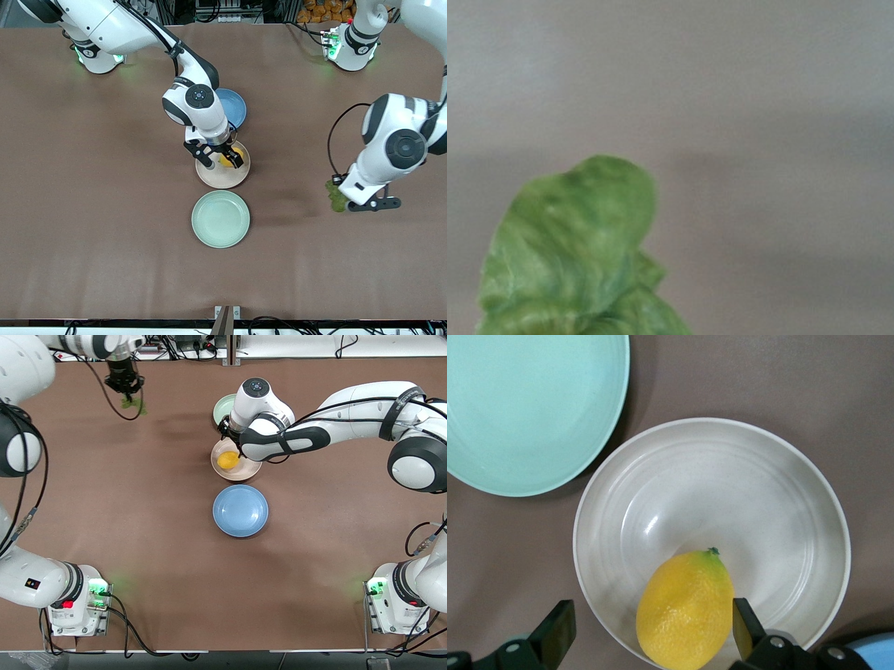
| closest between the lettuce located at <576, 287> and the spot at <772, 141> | the lettuce located at <576, 287> |
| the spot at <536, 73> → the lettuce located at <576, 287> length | 20.2cm |
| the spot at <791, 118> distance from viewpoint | 33.5cm |
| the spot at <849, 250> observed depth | 34.6cm |
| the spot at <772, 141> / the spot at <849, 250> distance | 8.8cm |
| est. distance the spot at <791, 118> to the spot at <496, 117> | 18.7cm |
